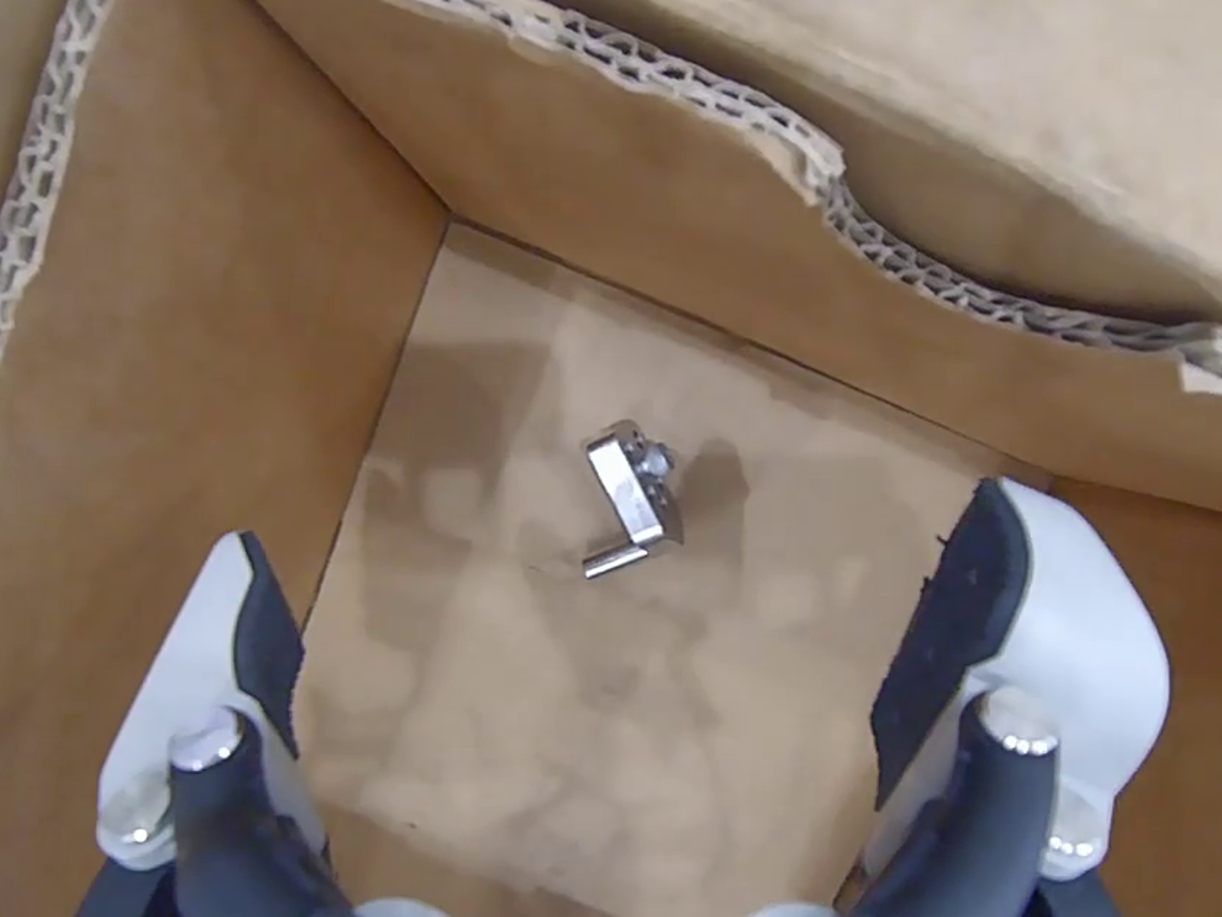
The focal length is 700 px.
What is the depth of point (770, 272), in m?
0.131
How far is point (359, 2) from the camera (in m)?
0.083
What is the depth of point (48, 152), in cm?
7.9
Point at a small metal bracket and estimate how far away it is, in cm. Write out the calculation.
Position in the image: (629, 498)
Edge pixels: (632, 422), (632, 564)
Span in pixels = 564 - 422 = 142 px
Actual span ≈ 4.5 cm
Depth = focal length * actual span / span in pixels = 700 * 4.5 / 142 = 22.2 cm
